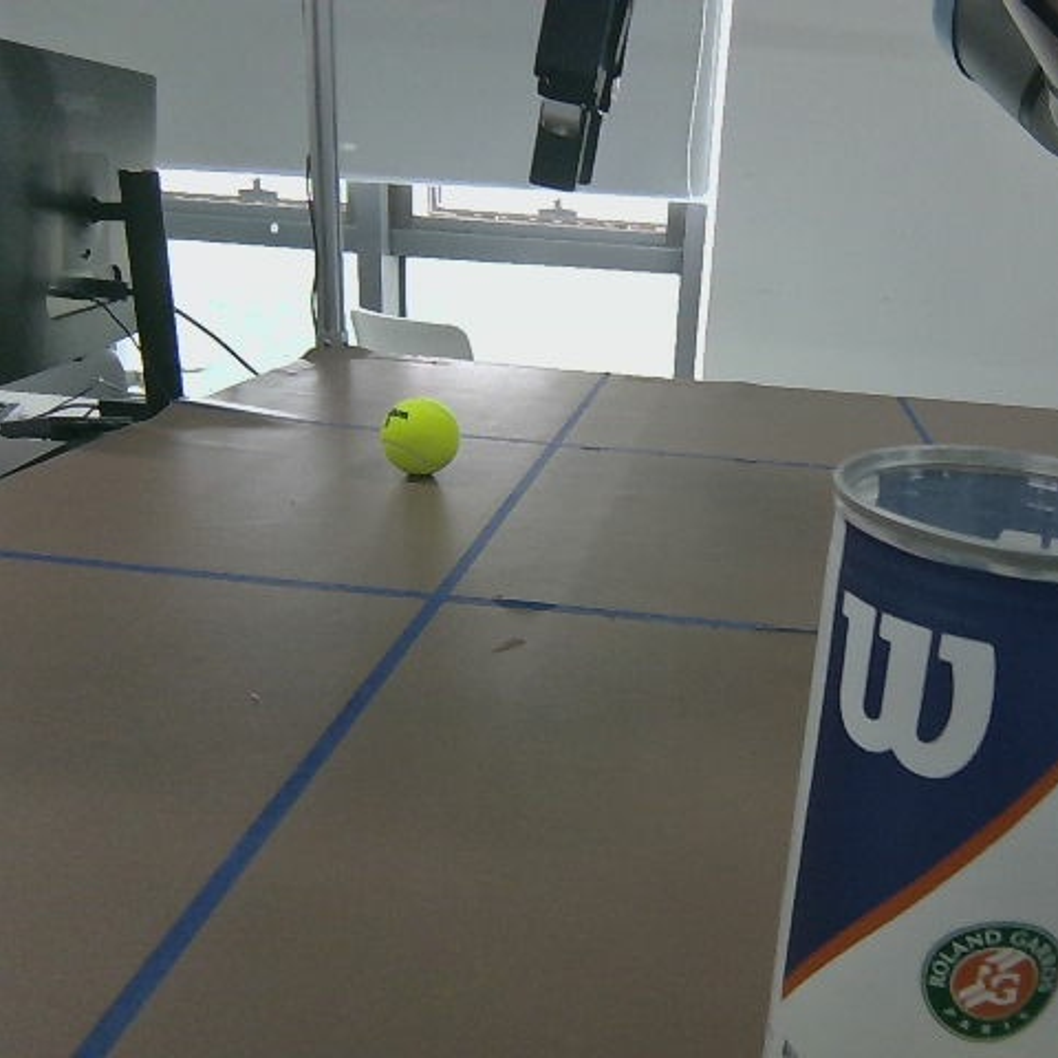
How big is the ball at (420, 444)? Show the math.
Physical span ≈ 6.2 cm
Edge pixels: (420, 397), (420, 474)
Apparent span = 474 - 397 = 77 px
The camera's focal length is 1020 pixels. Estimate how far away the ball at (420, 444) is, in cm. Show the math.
Distance from the camera = focal length * physical span / apparent span = 1020 * 6.2 / 77 = 82.1 cm
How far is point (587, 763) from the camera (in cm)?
45.7
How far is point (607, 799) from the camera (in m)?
0.433
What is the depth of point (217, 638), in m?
0.547
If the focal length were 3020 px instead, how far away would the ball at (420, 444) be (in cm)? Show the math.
Distance from the camera = focal length * physical span / apparent span = 3020 * 6.2 / 77 = 243.2 cm
